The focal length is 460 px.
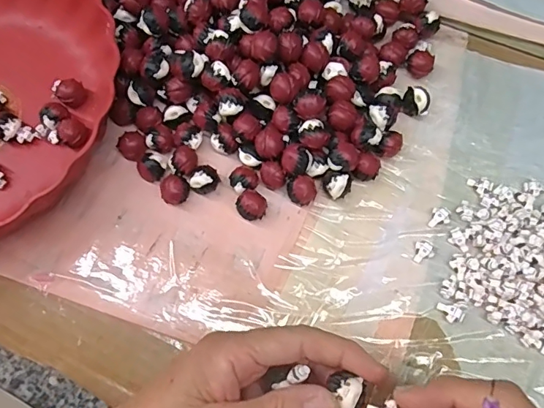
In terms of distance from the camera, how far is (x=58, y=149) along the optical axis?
0.343m

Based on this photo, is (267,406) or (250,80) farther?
(250,80)

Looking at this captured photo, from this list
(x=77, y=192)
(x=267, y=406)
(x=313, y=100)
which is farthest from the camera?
(x=77, y=192)

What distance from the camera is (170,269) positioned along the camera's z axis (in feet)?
1.020

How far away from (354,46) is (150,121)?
0.514 feet

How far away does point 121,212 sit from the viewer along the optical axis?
12.90 inches

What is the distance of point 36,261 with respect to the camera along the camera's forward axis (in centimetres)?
31.9

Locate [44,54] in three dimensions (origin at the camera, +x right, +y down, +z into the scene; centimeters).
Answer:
(-18.8, -12.4, 38.4)

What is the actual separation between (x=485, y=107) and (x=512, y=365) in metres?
0.181

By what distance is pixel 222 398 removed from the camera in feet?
0.695

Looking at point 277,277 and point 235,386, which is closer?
point 235,386

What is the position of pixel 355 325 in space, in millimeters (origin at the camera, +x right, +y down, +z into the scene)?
(53, 77, 294)

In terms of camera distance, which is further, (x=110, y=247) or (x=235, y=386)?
(x=110, y=247)

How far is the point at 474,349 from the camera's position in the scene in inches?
11.35

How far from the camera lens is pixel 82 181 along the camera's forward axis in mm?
334

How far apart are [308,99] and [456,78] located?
13.1 centimetres

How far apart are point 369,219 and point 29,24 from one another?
0.321 metres

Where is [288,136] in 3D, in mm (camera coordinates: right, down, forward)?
(11, -47, 321)

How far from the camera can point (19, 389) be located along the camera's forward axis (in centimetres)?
29.6

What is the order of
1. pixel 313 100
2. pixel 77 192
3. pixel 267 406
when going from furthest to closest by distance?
pixel 77 192, pixel 313 100, pixel 267 406

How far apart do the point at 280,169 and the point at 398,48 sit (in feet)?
0.436

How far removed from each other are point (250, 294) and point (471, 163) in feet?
0.598

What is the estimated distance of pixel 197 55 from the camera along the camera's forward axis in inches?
12.51
